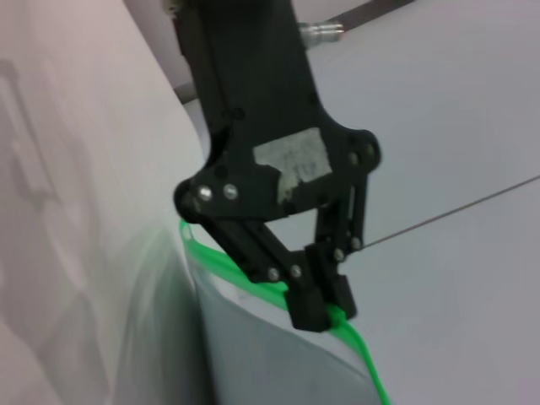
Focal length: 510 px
Please compare the spot at pixel column 402, row 75 and the spot at pixel column 421, row 300 and say which is nearer to the camera.
[A] the spot at pixel column 421, row 300 [B] the spot at pixel column 402, row 75
-> [A]
Range to the spot at pixel column 397, row 69?
[A] 0.13 metres [B] 0.72 metres [C] 0.40 metres [D] 0.22 metres
-> [B]
What margin of depth does the spot at pixel column 477, row 18 have over the spot at pixel column 472, row 324?
[A] 0.12 metres [B] 0.17 metres [C] 0.23 metres [D] 0.33 metres
-> [C]
I want to know how far the spot at pixel column 458, row 110 is from the camera.
[A] 1.29 metres [B] 0.66 metres [C] 0.17 metres [D] 0.34 metres
-> [B]
What's the depth to the spot at pixel column 394, row 211?
[A] 0.60 metres [B] 0.84 metres
-> [A]
